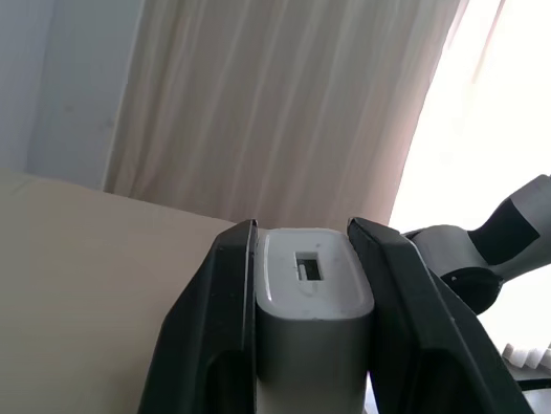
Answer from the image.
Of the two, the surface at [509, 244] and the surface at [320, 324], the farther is the surface at [509, 244].
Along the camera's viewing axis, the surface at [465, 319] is 0.065 m out.
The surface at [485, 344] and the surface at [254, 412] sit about 0.036 m from each other.
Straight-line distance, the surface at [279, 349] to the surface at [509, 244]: 0.332 m.
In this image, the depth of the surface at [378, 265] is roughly 0.077 m.
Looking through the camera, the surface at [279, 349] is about 0.072 m away.
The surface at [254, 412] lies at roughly 0.063 m from the camera.
